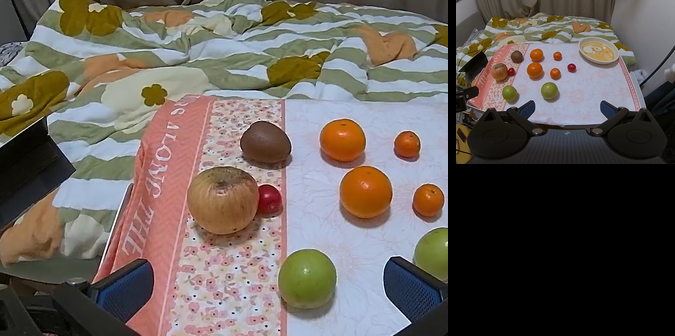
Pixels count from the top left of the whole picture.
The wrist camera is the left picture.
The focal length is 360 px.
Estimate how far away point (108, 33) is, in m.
0.997
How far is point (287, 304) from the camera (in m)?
0.315
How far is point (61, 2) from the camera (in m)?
0.984
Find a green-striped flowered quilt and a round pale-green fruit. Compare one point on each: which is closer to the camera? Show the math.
Green-striped flowered quilt: pixel (221, 47), depth ≈ 100.8 cm
Round pale-green fruit: pixel (307, 279), depth ≈ 28.7 cm
Comparison: 28.7 < 100.8
Closer to the camera: round pale-green fruit
